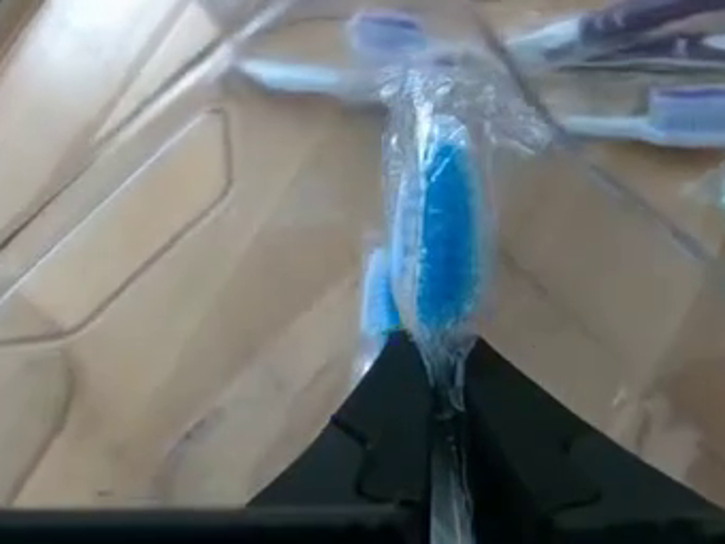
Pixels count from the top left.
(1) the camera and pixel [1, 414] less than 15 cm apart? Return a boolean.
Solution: false
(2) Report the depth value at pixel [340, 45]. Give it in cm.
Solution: 25.0 cm
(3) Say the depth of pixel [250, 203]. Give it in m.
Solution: 0.246 m
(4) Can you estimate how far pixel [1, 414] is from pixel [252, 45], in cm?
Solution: 16.3 cm
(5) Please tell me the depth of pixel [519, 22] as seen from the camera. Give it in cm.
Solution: 23.7 cm
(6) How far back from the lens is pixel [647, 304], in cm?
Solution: 20.1 cm
